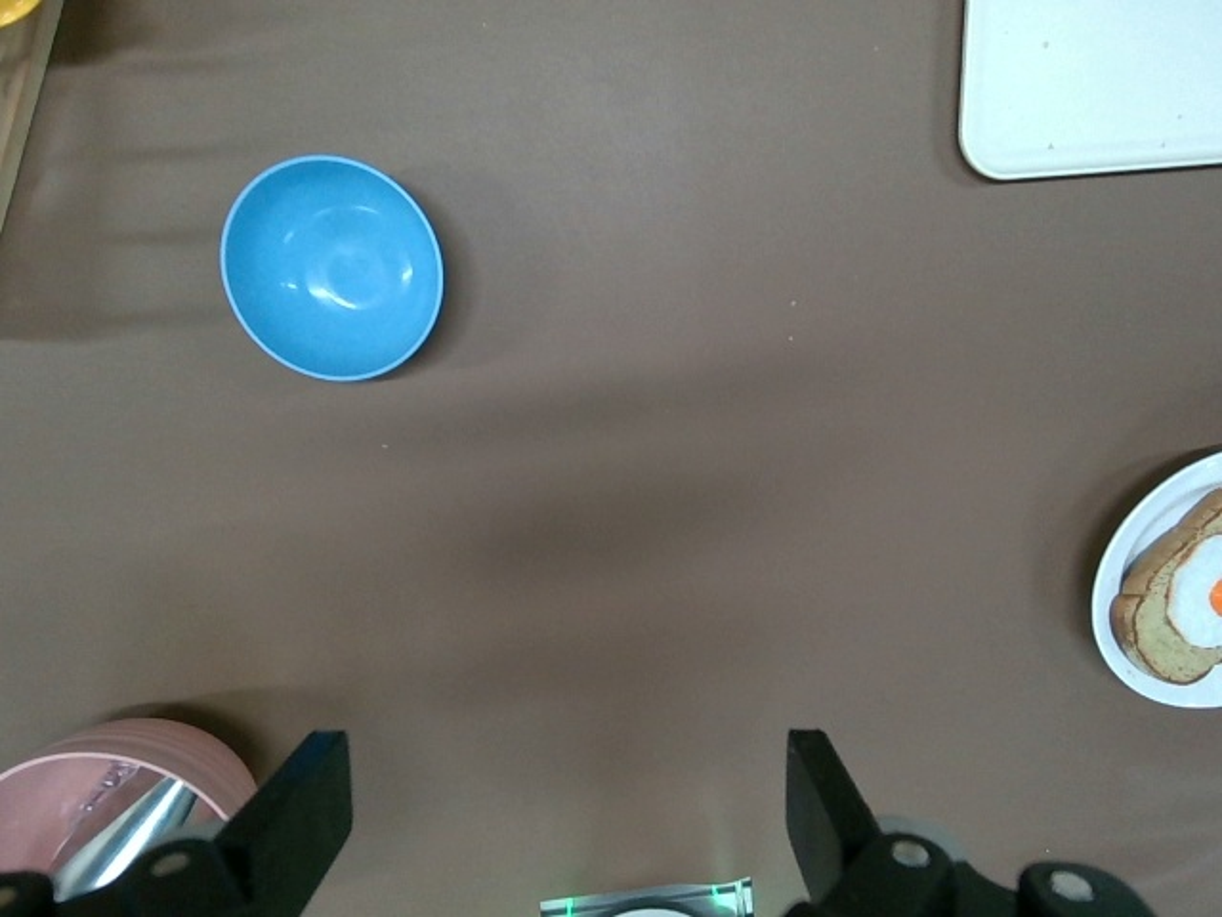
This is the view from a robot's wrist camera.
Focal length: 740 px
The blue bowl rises 1.8 inches from the table.
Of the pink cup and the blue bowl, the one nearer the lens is the blue bowl.
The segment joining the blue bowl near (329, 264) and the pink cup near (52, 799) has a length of 18.5 inches.
